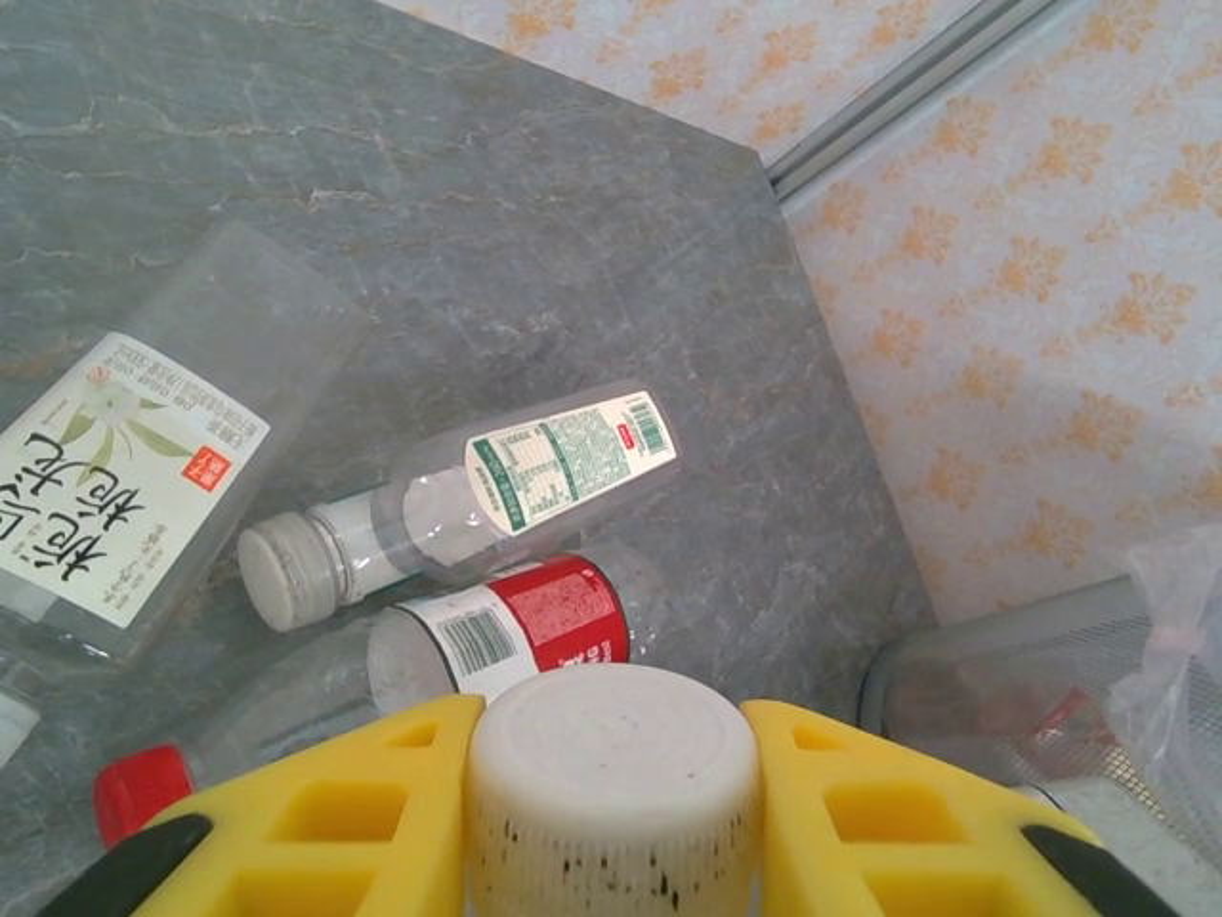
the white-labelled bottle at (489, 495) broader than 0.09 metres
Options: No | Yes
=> No
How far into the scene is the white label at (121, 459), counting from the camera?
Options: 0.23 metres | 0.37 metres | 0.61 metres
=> 0.23 metres
